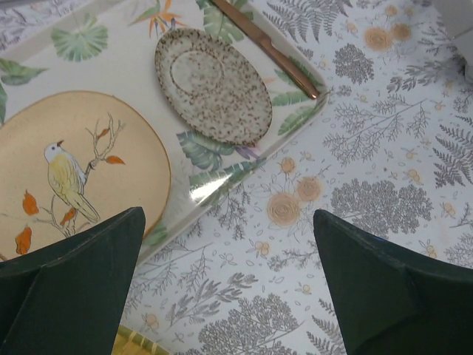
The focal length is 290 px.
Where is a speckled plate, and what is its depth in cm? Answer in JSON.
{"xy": [211, 84], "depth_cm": 36.4}
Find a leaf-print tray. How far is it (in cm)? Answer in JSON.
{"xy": [99, 49], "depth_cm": 37.0}
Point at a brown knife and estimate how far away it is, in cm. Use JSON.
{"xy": [242, 21], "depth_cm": 39.6}
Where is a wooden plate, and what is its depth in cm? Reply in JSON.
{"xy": [83, 159], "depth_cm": 32.6}
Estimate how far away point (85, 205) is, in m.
0.317
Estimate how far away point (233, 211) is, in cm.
34.4
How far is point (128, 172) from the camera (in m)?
0.325
